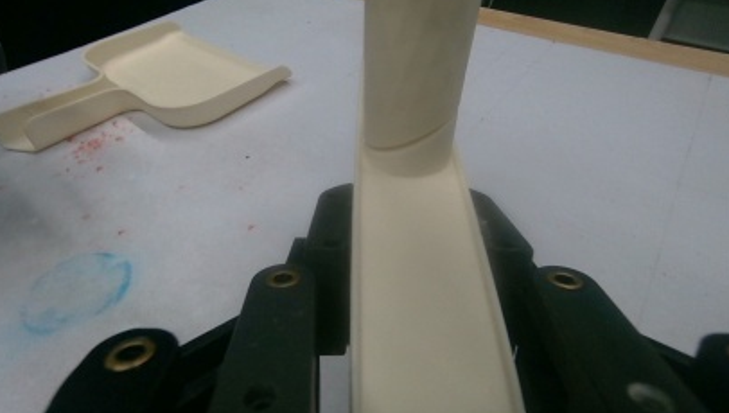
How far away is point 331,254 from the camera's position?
81mm

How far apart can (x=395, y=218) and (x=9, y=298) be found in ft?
0.675

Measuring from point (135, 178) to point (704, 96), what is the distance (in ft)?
1.299

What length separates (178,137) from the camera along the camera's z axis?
0.899 ft

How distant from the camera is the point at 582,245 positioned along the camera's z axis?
0.190 m

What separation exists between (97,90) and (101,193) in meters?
0.109

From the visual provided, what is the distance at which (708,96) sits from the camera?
0.908 ft

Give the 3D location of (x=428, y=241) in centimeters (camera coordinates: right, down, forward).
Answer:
(1.4, 0.8, 8.5)

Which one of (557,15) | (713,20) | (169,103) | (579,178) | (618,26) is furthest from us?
(557,15)

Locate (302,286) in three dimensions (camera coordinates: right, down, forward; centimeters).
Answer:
(-1.1, 1.4, 7.0)

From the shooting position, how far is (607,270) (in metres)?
0.179

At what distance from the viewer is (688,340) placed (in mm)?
154

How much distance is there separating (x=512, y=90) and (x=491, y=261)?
0.824ft

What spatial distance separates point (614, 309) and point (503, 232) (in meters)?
0.028

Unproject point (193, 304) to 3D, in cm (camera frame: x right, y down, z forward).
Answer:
(-7.8, 4.5, 17.9)

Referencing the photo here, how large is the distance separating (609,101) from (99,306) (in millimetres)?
339

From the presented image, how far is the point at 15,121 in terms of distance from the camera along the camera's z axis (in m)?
0.266

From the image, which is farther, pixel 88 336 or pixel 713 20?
pixel 713 20

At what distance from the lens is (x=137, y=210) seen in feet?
0.737

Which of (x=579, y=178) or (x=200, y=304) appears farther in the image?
(x=579, y=178)

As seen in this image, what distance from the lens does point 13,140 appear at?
26.7 cm

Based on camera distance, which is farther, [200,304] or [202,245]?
[202,245]

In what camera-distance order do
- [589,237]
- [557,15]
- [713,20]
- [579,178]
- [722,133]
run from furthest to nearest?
[557,15] > [713,20] > [722,133] > [579,178] > [589,237]
